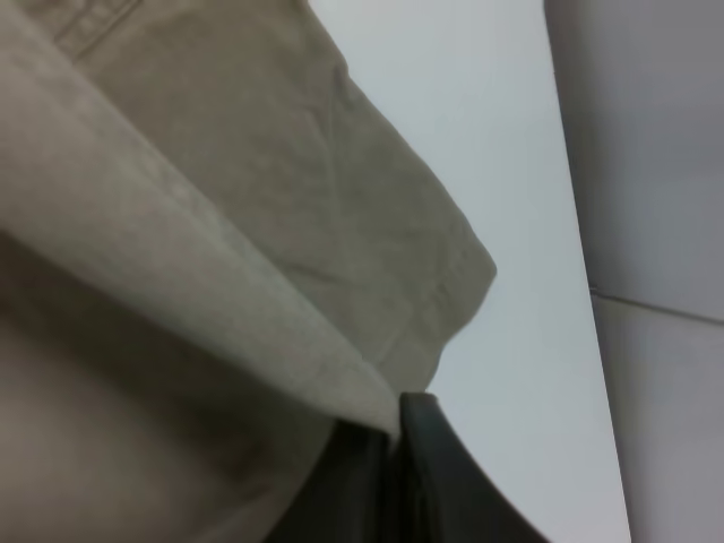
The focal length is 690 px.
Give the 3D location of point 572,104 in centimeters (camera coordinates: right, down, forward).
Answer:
(9.4, -7.5, 31.3)

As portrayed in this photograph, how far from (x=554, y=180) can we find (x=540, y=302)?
57 millimetres

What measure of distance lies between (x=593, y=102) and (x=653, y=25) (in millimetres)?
39

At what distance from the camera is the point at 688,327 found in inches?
12.78

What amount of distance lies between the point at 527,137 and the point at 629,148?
0.050m

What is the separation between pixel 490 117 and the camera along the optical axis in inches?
11.43

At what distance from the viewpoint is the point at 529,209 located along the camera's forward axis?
310 mm

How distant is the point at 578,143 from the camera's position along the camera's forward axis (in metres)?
0.321

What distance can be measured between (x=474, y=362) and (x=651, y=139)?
0.127 m

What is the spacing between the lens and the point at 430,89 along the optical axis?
0.272 meters

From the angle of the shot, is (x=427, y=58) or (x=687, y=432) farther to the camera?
(x=687, y=432)

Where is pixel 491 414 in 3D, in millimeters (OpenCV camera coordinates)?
(59, 66, 319)

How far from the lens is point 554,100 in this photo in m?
0.308

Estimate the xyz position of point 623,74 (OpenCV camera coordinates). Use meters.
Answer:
(0.114, -0.087, 0.306)

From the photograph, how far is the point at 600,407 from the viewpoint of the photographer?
1.171 ft

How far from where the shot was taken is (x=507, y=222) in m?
0.304

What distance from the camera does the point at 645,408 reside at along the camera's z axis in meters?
0.353

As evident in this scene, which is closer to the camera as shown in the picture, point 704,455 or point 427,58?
point 427,58

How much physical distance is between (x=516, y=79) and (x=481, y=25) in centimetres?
2.9

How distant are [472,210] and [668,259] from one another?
10.1cm
